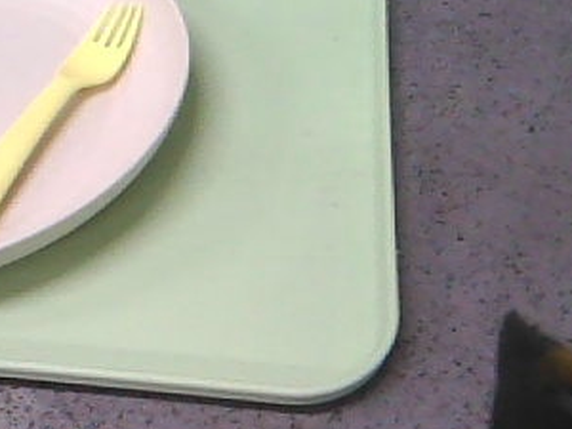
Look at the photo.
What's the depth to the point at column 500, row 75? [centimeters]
42.2 cm
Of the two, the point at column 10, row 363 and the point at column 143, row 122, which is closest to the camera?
the point at column 10, row 363
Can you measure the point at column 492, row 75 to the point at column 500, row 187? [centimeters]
6.9 cm
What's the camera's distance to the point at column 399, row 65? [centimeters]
42.4 cm
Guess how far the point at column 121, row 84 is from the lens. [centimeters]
40.3 cm
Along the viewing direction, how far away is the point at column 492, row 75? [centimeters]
42.2 cm
